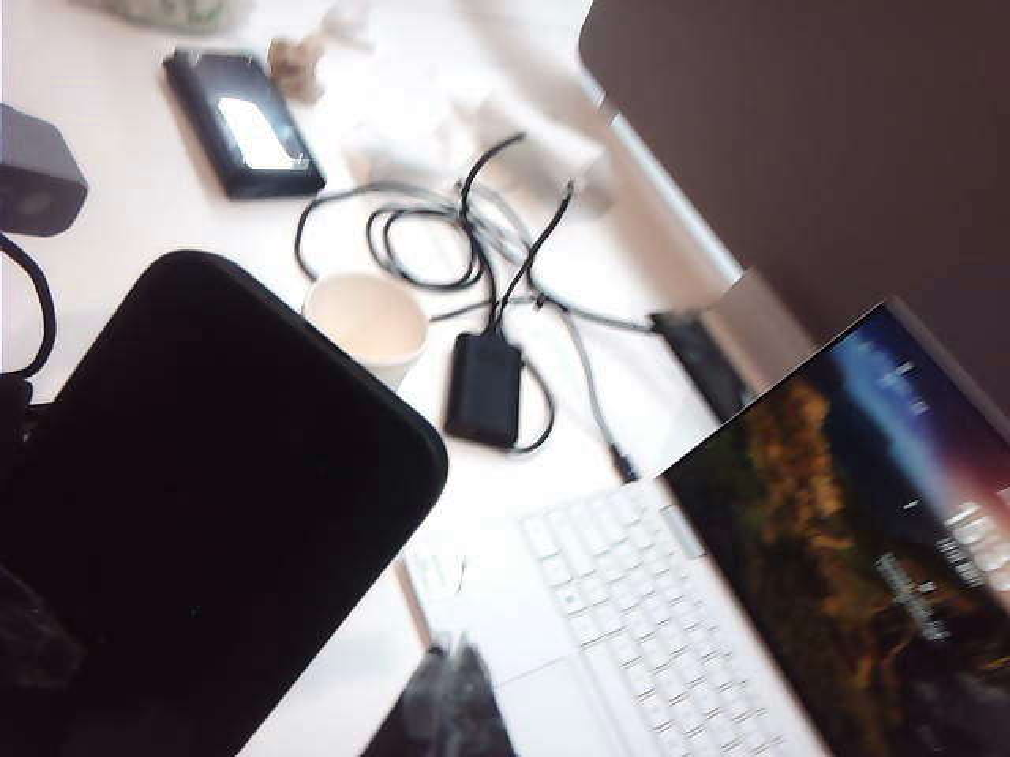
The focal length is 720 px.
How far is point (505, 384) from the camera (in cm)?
52.6
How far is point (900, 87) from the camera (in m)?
0.567
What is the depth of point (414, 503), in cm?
15.4
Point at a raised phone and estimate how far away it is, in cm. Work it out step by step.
Location: (204, 507)
Opposite edges: (31, 436), (312, 657)
Apparent size = sqrt((312 - 31)**2 + (657 - 436)**2) = 357 px
True size ~ 8.2 cm
Depth = focal length * true size / apparent size = 720 * 8.2 / 357 = 16.5 cm
